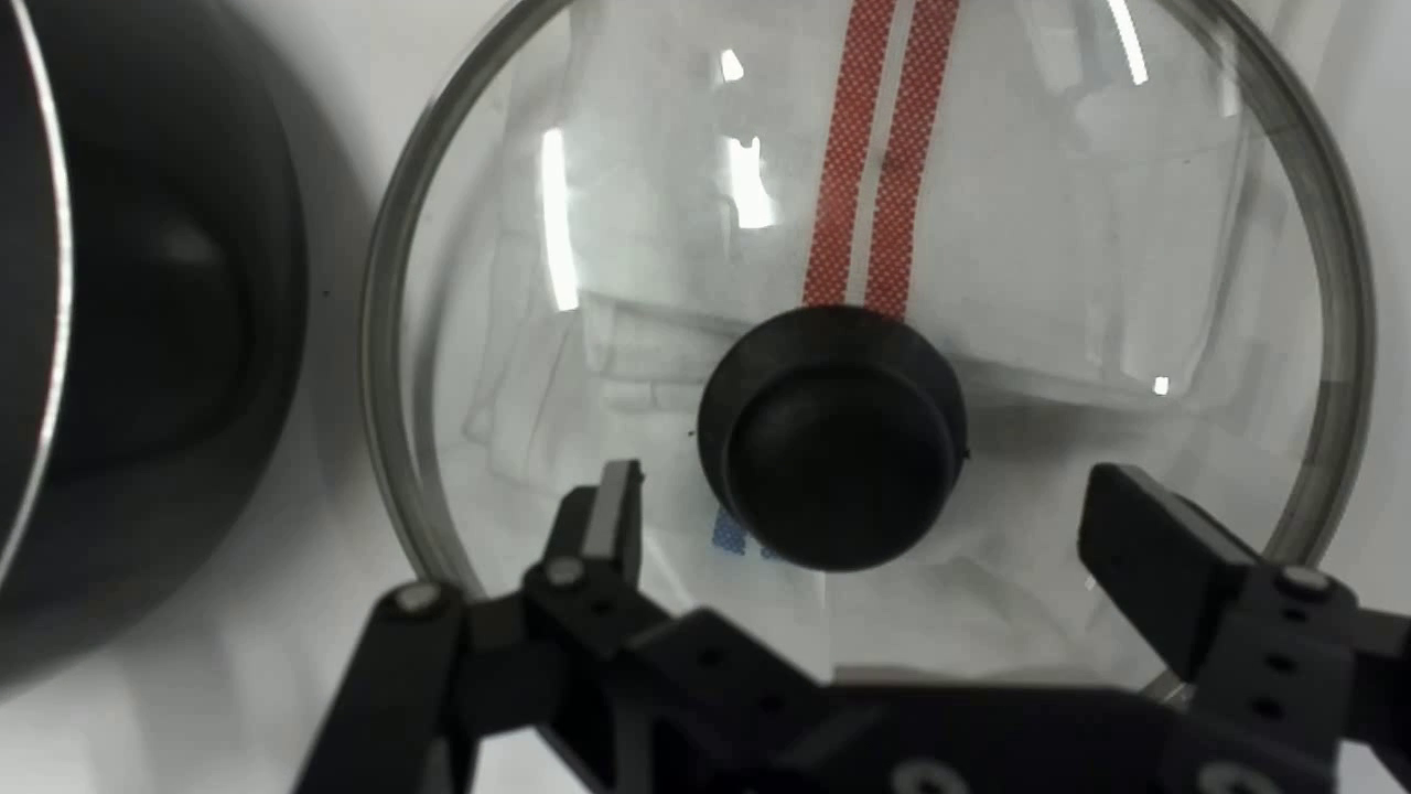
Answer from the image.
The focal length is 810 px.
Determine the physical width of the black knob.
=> roughly 63 millimeters
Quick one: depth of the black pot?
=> roughly 169 millimeters
